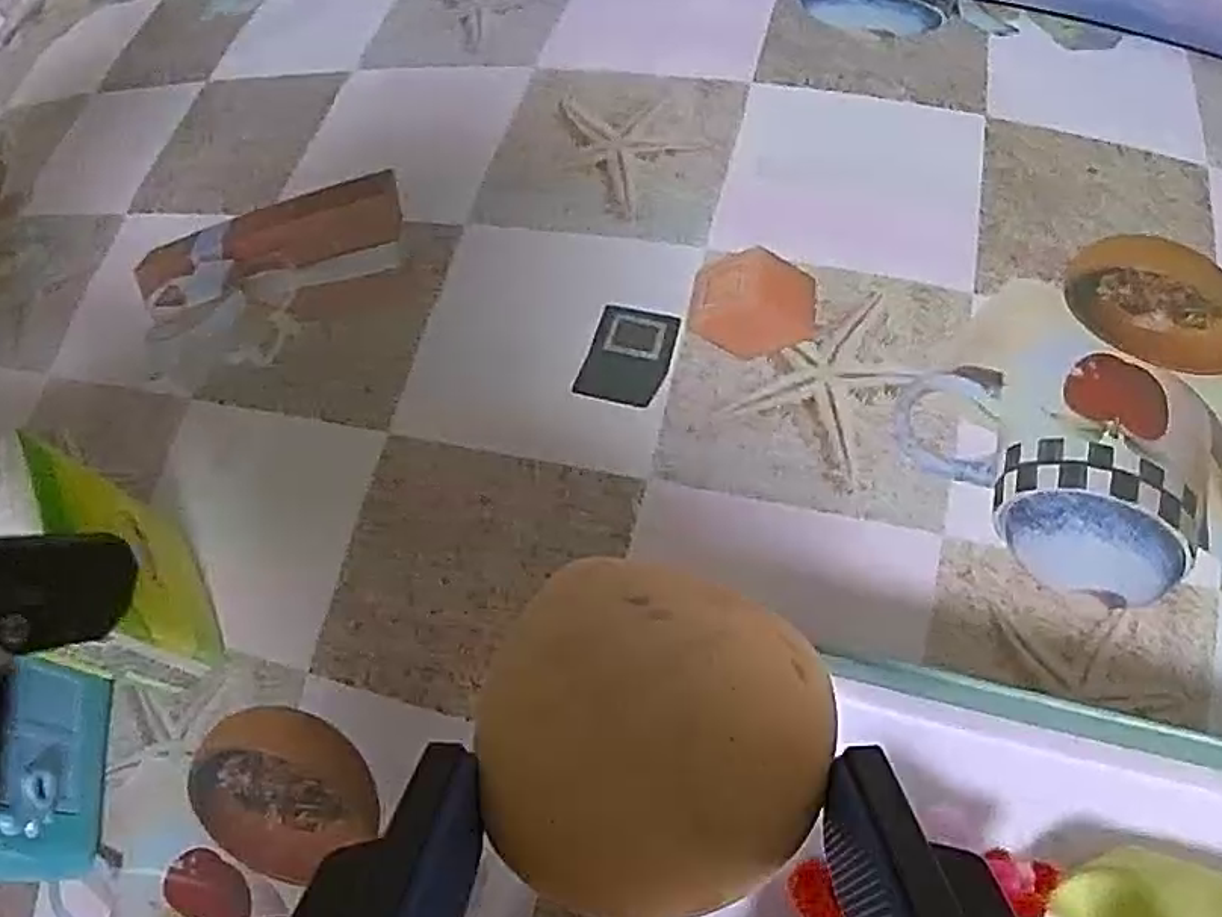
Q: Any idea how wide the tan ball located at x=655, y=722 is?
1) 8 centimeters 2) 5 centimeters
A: 2
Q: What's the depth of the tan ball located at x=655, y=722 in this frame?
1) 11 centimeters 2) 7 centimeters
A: 1
